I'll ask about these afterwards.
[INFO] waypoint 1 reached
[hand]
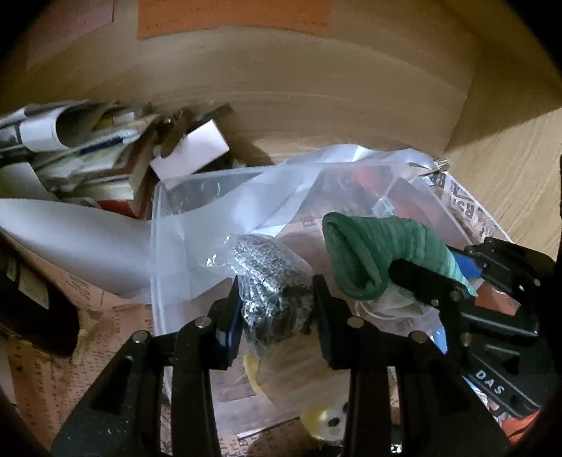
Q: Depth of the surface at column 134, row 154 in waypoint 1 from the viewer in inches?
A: Seen from the camera, the surface at column 134, row 154 in waypoint 1 lies at a depth of 5.4 inches.
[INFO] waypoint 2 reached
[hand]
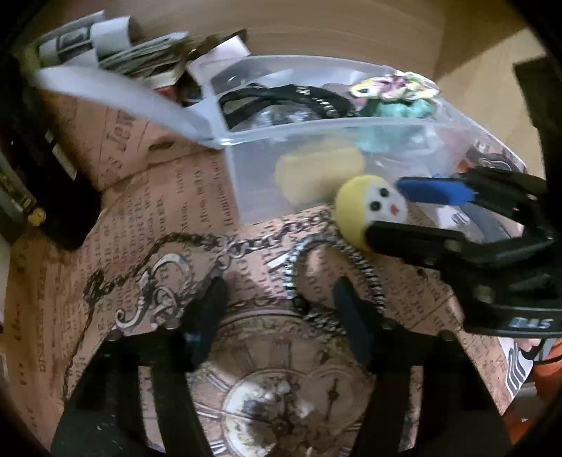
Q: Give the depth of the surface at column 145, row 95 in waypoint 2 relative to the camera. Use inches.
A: Seen from the camera, the surface at column 145, row 95 in waypoint 2 lies at a depth of 5.3 inches.
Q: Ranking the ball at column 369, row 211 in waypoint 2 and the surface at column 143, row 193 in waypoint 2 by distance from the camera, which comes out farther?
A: Looking at the ball at column 369, row 211 in waypoint 2 and the surface at column 143, row 193 in waypoint 2, the one further back is the surface at column 143, row 193 in waypoint 2.
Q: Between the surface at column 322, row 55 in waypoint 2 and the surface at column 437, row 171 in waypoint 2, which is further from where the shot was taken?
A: Comparing the surface at column 322, row 55 in waypoint 2 and the surface at column 437, row 171 in waypoint 2, the more distant object is the surface at column 322, row 55 in waypoint 2.
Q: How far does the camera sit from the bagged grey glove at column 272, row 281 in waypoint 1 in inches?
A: The bagged grey glove at column 272, row 281 in waypoint 1 lies at roughly 3.7 inches from the camera.
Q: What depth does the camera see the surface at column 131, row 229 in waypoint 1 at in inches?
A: Along the camera's viewing axis, the surface at column 131, row 229 in waypoint 1 is 5.7 inches out.
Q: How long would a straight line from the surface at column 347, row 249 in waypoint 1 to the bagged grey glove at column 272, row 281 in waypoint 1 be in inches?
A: The Euclidean distance from the surface at column 347, row 249 in waypoint 1 to the bagged grey glove at column 272, row 281 in waypoint 1 measures 2.2 inches.
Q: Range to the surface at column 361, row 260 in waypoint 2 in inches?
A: From the look of it, the surface at column 361, row 260 in waypoint 2 is 5.1 inches from the camera.
